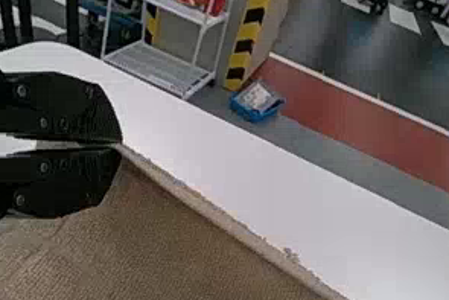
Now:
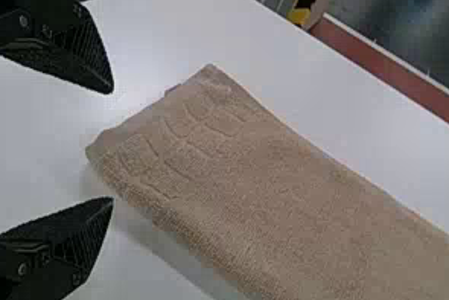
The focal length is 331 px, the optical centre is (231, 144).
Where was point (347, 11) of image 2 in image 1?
[293, 48]
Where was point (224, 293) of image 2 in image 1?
out of view
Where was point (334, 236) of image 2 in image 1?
out of view
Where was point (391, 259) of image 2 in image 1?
out of view
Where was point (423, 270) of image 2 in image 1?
out of view
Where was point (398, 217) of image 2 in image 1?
out of view
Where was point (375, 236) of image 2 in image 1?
out of view
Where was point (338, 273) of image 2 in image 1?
out of view
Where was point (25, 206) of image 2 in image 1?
out of view
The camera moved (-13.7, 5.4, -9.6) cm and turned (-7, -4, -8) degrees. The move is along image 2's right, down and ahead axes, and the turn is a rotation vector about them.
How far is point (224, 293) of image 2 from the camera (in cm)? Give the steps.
In image 1: out of view, so can't triangulate
Estimated depth ≈ 21.0 cm
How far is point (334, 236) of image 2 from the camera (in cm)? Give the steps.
In image 1: out of view, so can't triangulate
Estimated depth ≈ 26.8 cm
